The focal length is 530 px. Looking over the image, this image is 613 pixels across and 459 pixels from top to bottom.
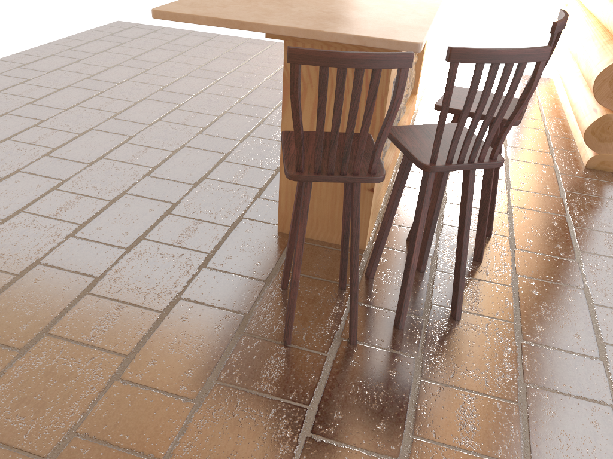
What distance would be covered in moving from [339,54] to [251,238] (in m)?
1.63

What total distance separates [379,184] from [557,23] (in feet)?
4.45

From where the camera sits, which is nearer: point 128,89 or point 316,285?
point 316,285

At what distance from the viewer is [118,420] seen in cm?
202

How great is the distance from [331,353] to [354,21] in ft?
4.89

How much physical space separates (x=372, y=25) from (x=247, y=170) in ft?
5.75

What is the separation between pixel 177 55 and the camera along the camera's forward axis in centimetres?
625

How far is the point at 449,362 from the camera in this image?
7.77 ft

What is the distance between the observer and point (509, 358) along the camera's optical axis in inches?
95.0

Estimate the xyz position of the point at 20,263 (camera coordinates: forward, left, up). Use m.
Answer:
(2.79, 1.50, -0.18)

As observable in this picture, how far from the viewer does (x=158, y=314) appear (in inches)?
99.2

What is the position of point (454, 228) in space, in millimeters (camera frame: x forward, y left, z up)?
(3337, -931, 6)

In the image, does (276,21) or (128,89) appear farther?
(128,89)

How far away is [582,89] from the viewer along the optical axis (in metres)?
4.68

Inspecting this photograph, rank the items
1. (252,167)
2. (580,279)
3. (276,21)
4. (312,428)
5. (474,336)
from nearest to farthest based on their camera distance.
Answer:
(312,428)
(276,21)
(474,336)
(580,279)
(252,167)

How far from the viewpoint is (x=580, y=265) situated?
3.08m

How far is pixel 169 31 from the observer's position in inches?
284

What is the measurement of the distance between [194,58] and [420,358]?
4937mm

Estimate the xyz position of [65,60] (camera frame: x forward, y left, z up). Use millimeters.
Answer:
(5828, 2645, 1857)

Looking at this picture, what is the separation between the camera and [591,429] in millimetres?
2111

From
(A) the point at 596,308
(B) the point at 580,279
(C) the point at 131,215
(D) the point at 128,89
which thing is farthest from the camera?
(D) the point at 128,89

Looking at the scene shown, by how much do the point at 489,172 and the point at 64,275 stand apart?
228 centimetres

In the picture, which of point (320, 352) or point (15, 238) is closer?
point (320, 352)
